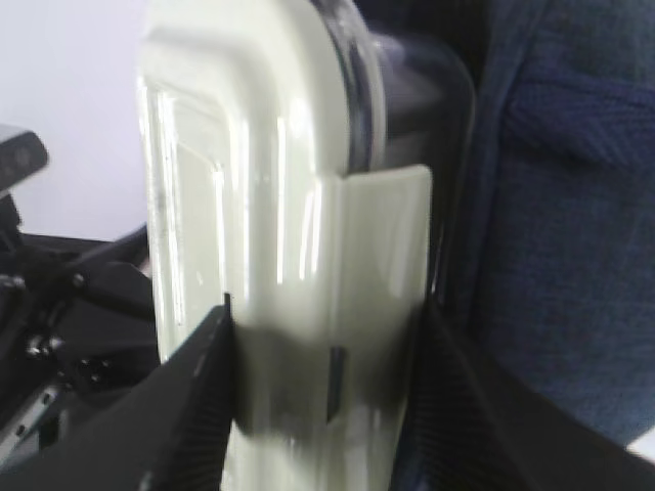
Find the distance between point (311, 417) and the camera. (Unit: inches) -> 3.8 in.
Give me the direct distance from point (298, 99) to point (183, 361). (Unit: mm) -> 50 mm.
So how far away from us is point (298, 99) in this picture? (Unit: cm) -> 8.6 cm.
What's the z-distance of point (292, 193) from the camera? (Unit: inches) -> 3.4 in.
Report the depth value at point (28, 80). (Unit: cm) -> 55.4 cm.
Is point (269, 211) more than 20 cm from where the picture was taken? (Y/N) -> N.
